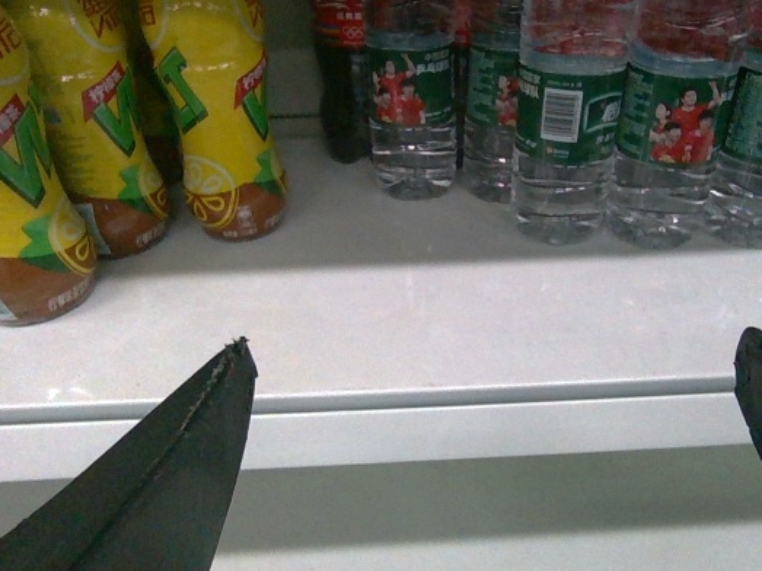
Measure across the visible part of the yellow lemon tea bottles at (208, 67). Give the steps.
Physical span ≈ 6.2 cm
Endpoints: (160, 80), (266, 53)
Span in pixels = √((266 - 160)² + (80 - 53)²) = 109 px
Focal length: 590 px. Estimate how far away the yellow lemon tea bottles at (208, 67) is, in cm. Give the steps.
Distance = focal length · physical span / span in pixels = 590 · 6.2 / 109 = 33.6 cm
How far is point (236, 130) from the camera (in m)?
0.355
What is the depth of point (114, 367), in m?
0.295
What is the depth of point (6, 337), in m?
0.312
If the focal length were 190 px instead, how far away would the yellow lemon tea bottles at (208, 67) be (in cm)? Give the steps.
Distance = focal length · physical span / span in pixels = 190 · 6.2 / 109 = 10.8 cm
